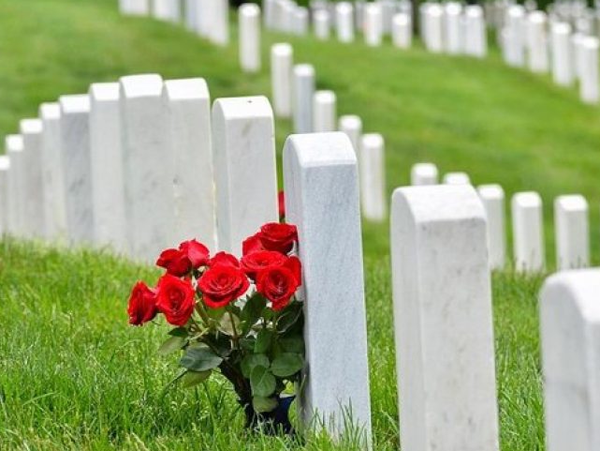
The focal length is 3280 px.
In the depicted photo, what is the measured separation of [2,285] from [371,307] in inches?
53.9

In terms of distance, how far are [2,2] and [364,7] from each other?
36.5ft

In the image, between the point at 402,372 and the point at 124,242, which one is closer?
the point at 402,372

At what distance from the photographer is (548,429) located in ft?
17.6

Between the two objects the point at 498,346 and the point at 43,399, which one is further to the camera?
the point at 498,346

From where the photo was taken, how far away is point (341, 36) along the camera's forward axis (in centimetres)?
4720

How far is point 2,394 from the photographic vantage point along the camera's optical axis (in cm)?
846

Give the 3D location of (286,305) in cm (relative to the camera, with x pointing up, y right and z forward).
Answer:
(-20, -3, 808)

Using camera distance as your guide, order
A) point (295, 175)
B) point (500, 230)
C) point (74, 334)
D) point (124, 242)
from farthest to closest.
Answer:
point (500, 230) > point (124, 242) > point (74, 334) > point (295, 175)

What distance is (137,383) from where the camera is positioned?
8567 mm

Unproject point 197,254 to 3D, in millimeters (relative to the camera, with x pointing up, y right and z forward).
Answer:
(-75, -265, 8421)

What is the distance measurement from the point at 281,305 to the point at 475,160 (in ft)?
80.6

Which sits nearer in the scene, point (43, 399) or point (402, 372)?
point (402, 372)

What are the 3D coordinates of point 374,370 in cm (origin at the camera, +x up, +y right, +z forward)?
(-42, 22, 944)

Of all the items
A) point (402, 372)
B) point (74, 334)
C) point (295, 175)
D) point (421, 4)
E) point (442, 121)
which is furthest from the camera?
point (421, 4)

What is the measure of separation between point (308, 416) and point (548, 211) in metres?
22.6

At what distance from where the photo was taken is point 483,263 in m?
6.25

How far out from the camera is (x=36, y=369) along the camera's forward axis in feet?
28.1

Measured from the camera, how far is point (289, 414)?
29.1 feet

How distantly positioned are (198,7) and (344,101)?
6.29 m

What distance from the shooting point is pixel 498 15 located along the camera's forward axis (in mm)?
55435

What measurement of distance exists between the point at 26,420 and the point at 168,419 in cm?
37

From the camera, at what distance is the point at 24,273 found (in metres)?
12.3
